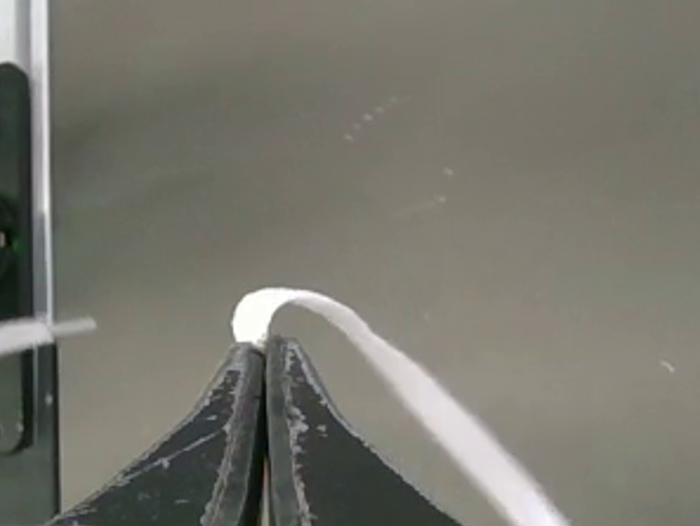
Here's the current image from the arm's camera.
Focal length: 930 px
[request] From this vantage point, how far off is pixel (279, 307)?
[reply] About 398 millimetres.
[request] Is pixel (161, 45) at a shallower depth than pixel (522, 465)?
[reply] No.
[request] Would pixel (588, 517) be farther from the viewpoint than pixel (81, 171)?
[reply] No.
